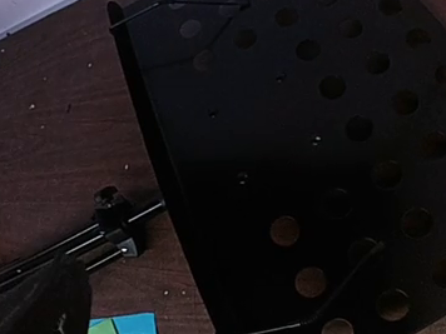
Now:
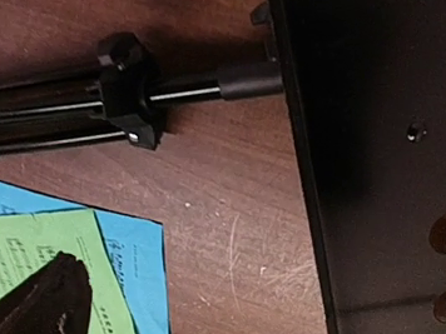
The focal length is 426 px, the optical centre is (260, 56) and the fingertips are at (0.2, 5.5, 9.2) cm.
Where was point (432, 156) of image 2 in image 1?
[257, 187]
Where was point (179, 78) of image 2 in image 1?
[141, 204]
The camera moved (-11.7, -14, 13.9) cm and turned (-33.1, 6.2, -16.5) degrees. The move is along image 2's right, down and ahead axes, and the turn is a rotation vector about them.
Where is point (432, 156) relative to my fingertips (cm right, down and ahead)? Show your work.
Same point in image 1: (257, 187)
Lens distortion: large, but it has little effect on this depth
Corrected for the turn = (257, 187) rotated by (33.1, -6.2, 16.5) degrees = (209, -76)
Parallax in y = -76 - 156 = -232 px
Pixels from centre = -76 - 56 = -132 px
Depth = (focal length · move down - pixels from centre · move ahead) / parallax = (426 · (-14) - (-132) · 13.9) / (-232) = (-5964 - (-1834.8)) / (-232) = -4129.2 / (-232) = 17.8 cm
Right of the camera ≈ 7.8 cm
Down from the camera ≈ 4.6 cm
Offset = (right, down, depth) - fingertips = (7.8, 4.6, 17.8) - (0.2, 5.5, 9.2) = (7.6, -0.9, 8.6) cm
Between the fingers? no
